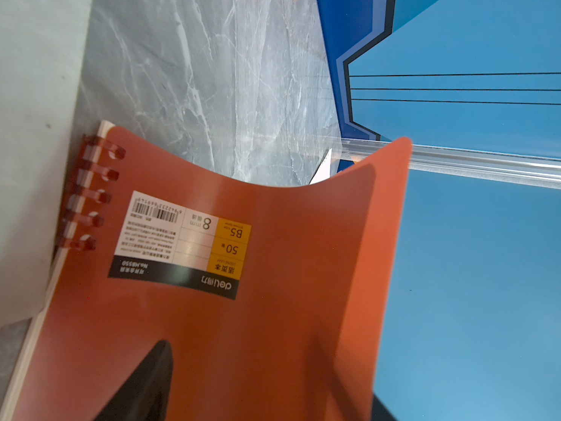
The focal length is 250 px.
axial distance tip to the small frosted notebook: 2.0 inches
the small frosted notebook lateral side: left
